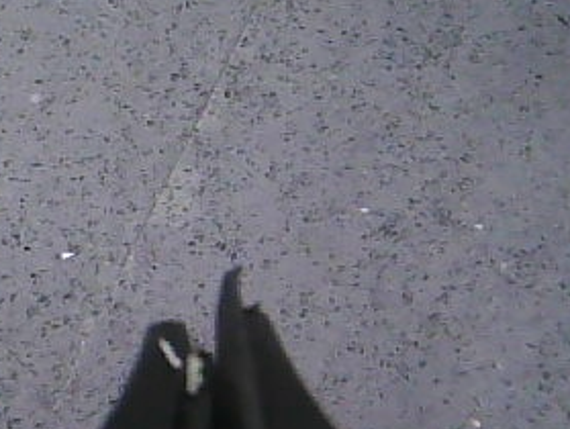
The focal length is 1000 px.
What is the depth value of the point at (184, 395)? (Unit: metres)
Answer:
0.095 m.
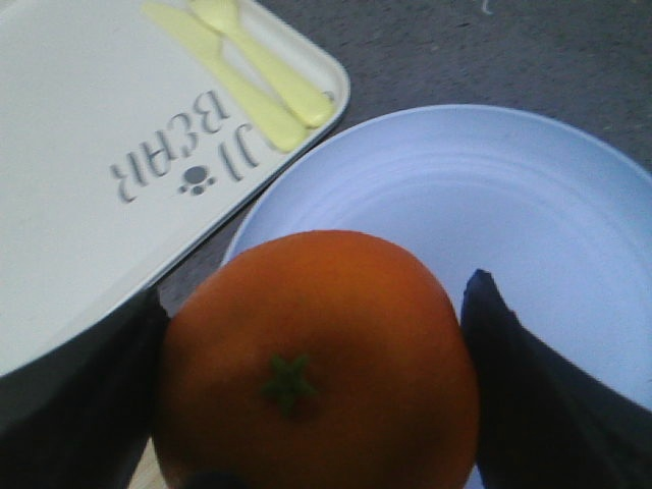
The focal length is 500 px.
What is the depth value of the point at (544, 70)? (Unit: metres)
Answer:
0.306 m.
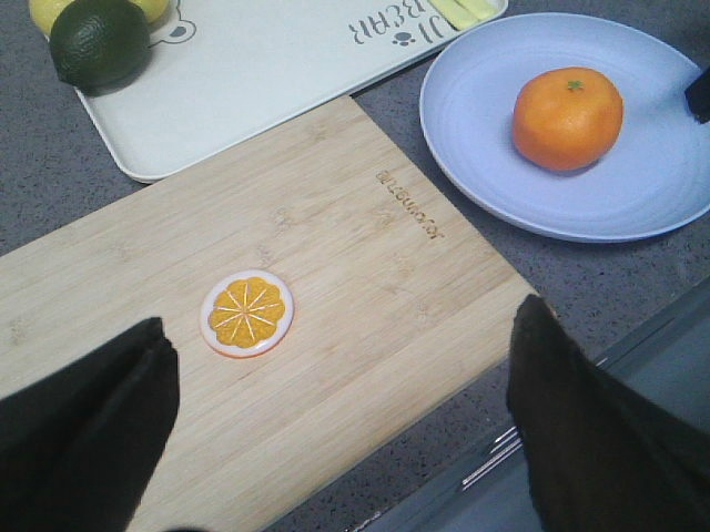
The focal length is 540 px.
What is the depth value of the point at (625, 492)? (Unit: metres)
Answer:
0.076 m.
